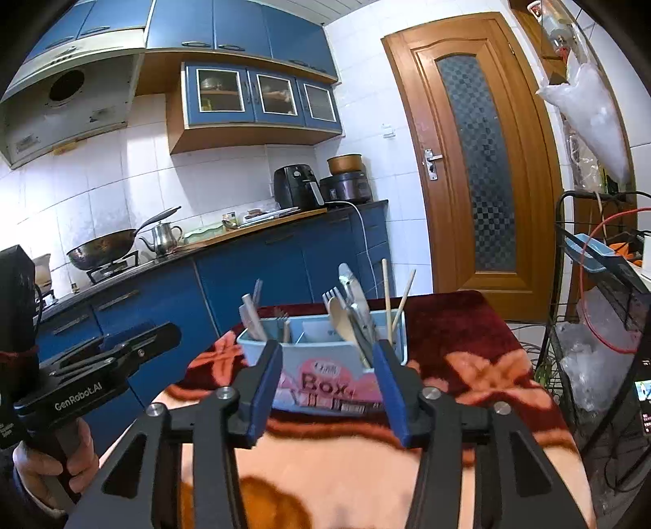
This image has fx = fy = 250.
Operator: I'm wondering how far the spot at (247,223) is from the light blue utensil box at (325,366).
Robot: ~102.1 centimeters
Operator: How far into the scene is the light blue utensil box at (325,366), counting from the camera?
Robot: ~24.7 centimeters
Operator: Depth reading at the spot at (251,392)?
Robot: ~8.2 centimeters
